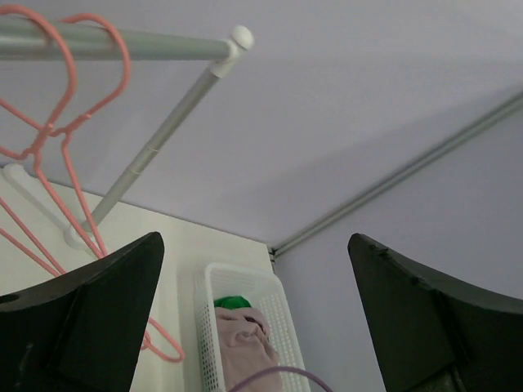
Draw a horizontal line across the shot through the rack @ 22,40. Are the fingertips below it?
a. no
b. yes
b. yes
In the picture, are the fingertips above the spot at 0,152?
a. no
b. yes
a. no
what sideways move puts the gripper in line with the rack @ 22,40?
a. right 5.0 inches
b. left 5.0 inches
b. left 5.0 inches
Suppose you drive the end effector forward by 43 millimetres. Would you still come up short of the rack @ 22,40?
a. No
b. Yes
b. Yes
